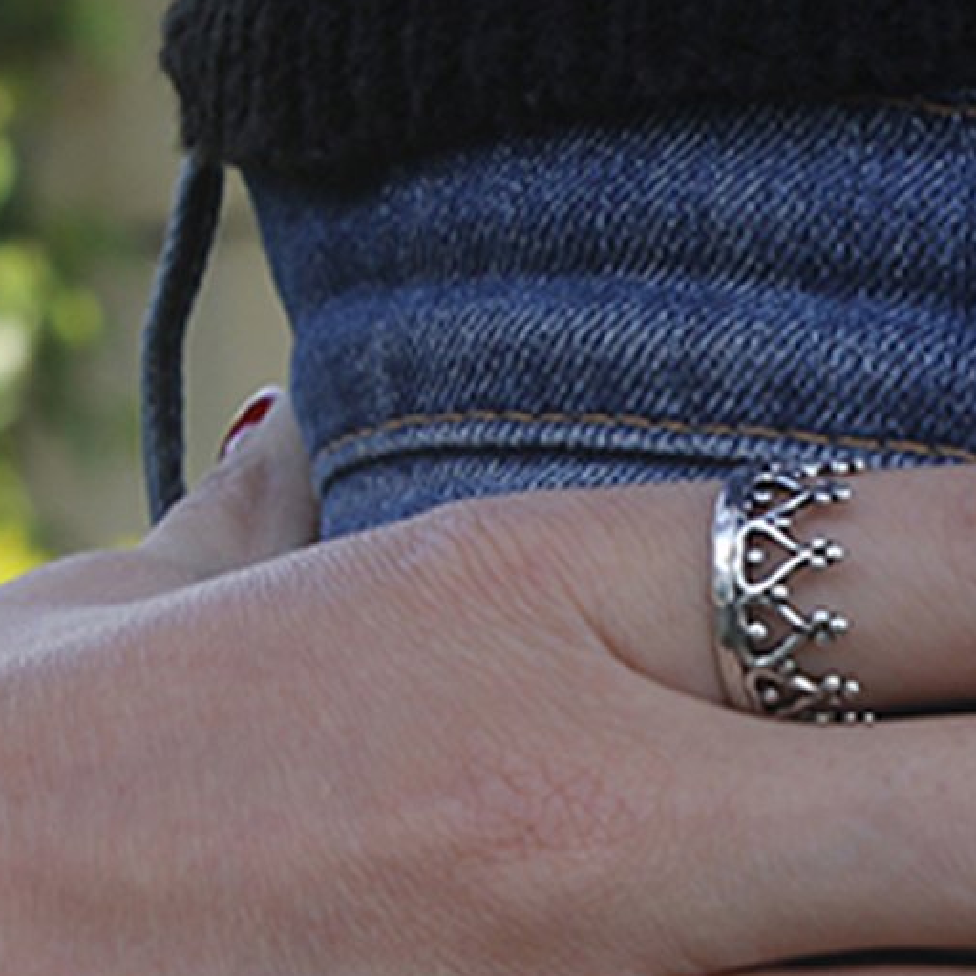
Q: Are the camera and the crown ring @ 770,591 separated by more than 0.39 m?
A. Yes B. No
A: B
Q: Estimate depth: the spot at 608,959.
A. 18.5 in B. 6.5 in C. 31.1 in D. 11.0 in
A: D
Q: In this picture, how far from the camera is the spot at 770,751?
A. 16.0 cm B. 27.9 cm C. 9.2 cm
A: B
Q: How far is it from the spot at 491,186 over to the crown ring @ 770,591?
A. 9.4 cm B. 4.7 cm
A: B
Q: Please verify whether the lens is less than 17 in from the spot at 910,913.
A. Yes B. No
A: A
